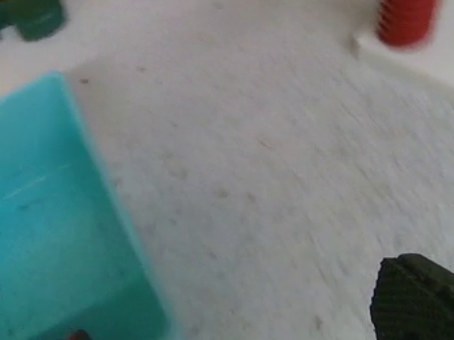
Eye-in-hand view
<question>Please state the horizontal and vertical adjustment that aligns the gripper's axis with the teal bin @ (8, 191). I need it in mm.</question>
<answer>The gripper should go 93 millimeters left and 109 millimeters down.</answer>
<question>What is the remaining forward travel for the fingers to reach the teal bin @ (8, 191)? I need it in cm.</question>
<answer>Approximately 18.2 centimeters.</answer>
